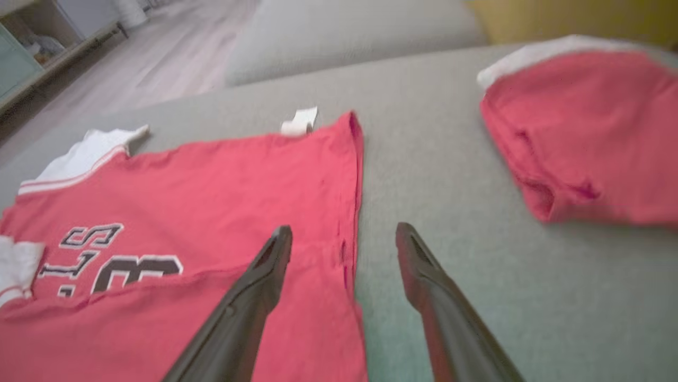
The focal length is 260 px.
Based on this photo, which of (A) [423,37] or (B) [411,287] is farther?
(A) [423,37]

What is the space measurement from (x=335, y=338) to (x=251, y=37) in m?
0.671

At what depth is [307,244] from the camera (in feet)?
0.571

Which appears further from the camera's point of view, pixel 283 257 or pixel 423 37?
pixel 423 37

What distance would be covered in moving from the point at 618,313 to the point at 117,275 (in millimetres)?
349

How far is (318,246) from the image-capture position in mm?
171

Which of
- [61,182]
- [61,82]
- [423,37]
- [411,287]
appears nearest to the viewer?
[411,287]

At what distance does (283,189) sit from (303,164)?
0.100ft

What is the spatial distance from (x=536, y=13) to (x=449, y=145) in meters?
0.404

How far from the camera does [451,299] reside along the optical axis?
7.2 centimetres

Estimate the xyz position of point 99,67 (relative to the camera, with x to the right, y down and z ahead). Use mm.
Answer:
(-1867, -1130, 1937)

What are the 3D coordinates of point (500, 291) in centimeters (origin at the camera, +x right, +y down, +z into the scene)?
(9.9, 4.8, 15.8)

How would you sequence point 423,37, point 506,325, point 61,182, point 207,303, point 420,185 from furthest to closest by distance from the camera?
point 423,37 → point 61,182 → point 420,185 → point 207,303 → point 506,325

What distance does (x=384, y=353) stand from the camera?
0.496 ft

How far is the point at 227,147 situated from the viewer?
270 mm

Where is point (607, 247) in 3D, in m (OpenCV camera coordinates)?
(0.170, 0.022, 0.158)

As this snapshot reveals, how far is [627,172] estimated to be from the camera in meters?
0.158

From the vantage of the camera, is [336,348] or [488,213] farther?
[488,213]

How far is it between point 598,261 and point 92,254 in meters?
0.389

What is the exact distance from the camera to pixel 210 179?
0.820ft

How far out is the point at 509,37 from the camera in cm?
47.2

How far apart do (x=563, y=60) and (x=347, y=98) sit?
0.645 ft

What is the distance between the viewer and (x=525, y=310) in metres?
0.150
